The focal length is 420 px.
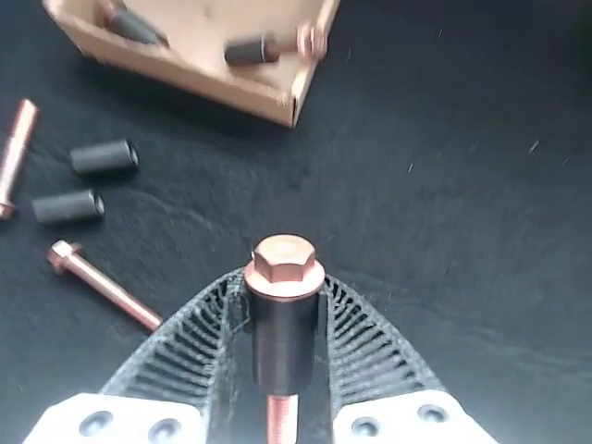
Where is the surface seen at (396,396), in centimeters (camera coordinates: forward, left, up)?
(8.3, -1.8, -3.5)

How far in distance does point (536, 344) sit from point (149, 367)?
0.799 ft

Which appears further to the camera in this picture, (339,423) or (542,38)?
(542,38)

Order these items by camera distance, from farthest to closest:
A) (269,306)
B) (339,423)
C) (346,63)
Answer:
(346,63)
(269,306)
(339,423)

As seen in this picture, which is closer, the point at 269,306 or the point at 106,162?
the point at 269,306

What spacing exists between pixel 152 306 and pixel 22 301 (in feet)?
0.240

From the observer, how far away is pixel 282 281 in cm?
11.6

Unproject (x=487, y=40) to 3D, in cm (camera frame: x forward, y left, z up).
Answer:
(29.7, -12.8, 12.9)

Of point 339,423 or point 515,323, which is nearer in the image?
point 339,423

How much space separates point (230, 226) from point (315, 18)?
156 millimetres

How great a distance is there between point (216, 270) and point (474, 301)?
6.23 inches

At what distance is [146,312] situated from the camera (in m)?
0.241

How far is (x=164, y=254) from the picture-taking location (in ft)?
0.823

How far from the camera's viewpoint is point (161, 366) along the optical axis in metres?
0.088

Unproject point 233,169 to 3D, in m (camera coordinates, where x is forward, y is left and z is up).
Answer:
(0.265, 0.047, 0.033)

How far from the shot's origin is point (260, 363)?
122mm

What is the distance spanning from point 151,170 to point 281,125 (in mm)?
87

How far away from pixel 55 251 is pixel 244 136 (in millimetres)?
128

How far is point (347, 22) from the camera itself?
0.293m

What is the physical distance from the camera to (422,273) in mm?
259

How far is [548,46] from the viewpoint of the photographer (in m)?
0.298

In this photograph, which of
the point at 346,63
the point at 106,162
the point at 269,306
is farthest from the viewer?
the point at 346,63

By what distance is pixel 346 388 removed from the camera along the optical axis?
0.085 meters
